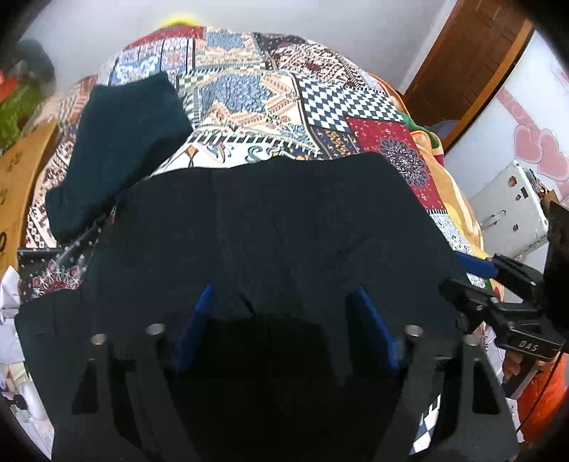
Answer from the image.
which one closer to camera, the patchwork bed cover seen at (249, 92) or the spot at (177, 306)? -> the spot at (177, 306)
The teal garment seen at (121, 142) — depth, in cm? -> 22.4 centimetres
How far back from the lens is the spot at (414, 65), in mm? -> 1456 millimetres
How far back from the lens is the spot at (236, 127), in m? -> 0.215 metres
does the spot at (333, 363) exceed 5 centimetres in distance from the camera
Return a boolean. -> true
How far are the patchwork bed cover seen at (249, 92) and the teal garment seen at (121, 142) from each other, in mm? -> 199 millimetres
